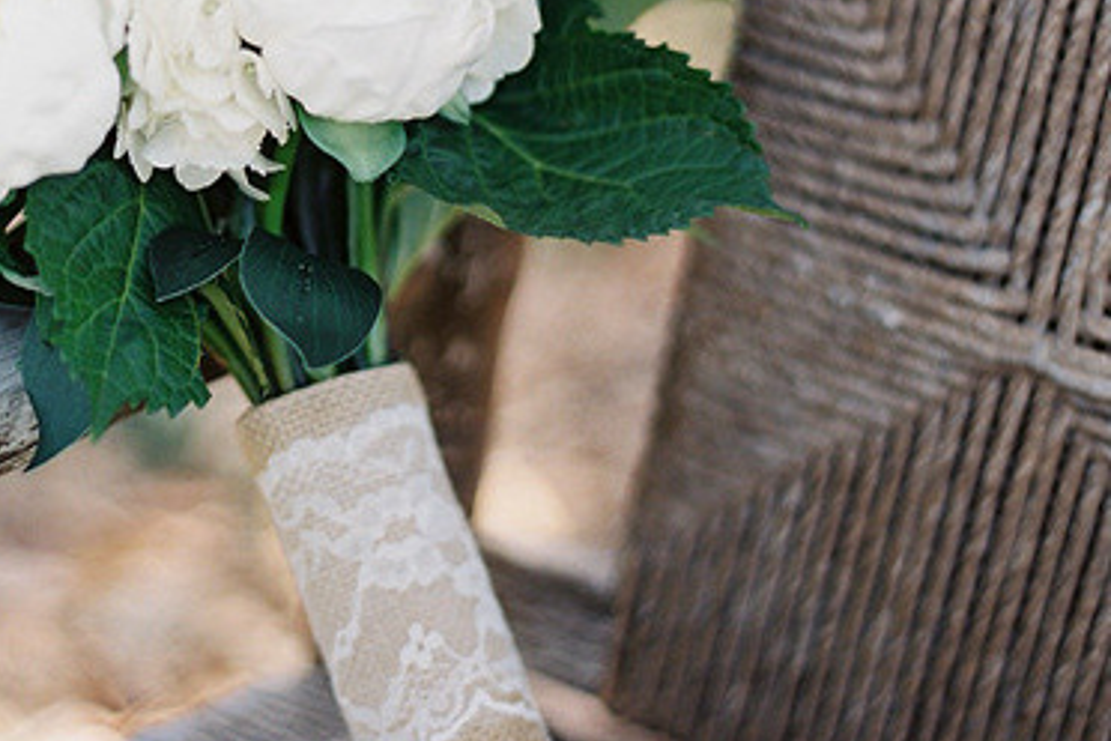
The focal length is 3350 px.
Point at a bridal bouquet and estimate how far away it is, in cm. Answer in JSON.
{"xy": [267, 121], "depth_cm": 84.7}
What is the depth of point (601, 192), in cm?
88.6
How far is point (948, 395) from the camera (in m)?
1.004
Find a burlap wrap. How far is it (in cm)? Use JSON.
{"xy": [395, 599], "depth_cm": 91.0}
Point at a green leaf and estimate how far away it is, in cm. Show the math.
Location: (595, 138)
Edges: (407, 141), (757, 141)
Size in the image = 757 - 407 = 350 px
Actual size: about 9.4 cm
Depth = focal length * actual size / size in the image = 3350 * 9.4 / 350 = 90.0 cm
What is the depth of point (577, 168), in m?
0.895
